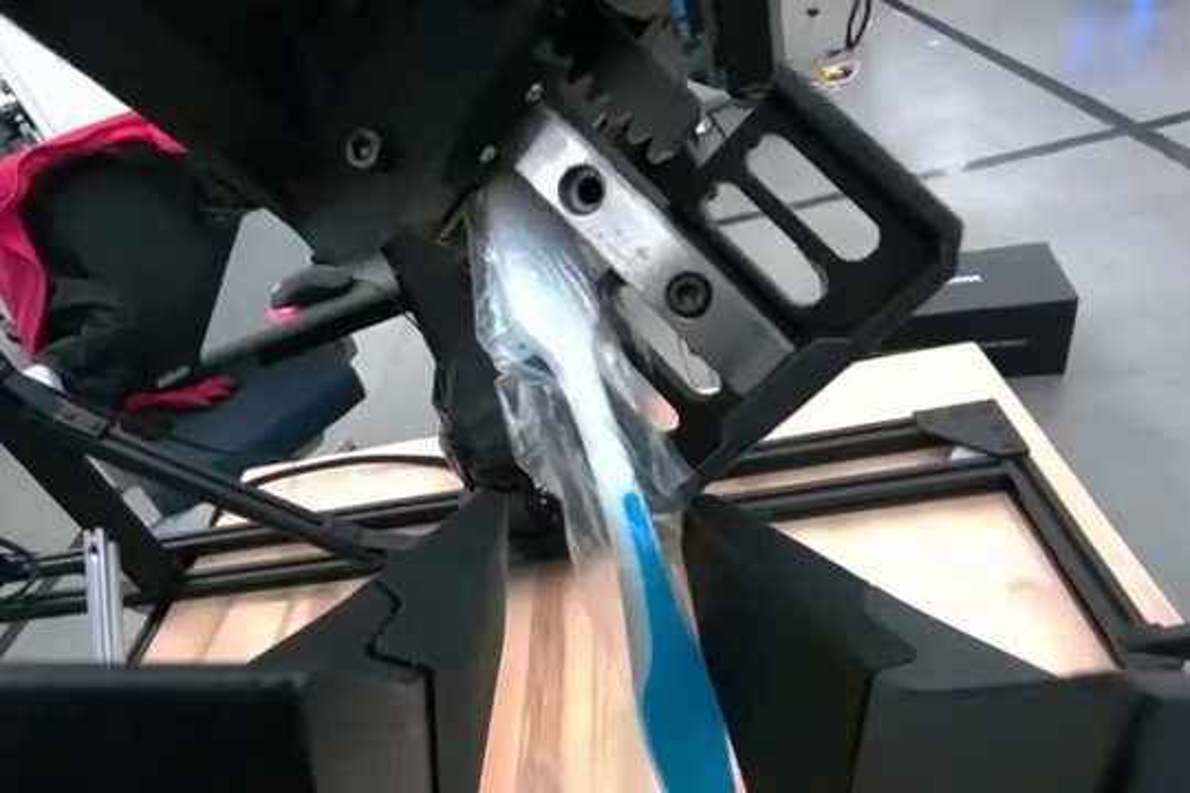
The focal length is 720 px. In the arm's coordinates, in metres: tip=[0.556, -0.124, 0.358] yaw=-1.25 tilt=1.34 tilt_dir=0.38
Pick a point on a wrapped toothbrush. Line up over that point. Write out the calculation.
Wrapped toothbrush: pixel (585, 472)
Spot straight below the gripper: (598, 519)
Error right in the image ~ 0.000 m
Error up in the image ~ 0.001 m
Image right, in the arm's axes = (cos(yaw), sin(yaw)) = (cos(-1.25), sin(-1.25)) = (0.315, -0.949)
Image up, in the arm's axes = (-sin(yaw), cos(yaw)) = (0.949, 0.315)
Move = error right * image right + error up * image up = 0.000 * (0.315, -0.949) + 0.001 * (0.949, 0.315) = (0.001, 0.000) m
Target = tip + move = (0.556, -0.124) + (0.001, 0.000) = (0.557, -0.124) m
Distance to move = sqrt(0.001**2 + 0.000**2) = 0.001 m
Already lined up (within 0.02 m)? 0.001 < 0.02, so yes
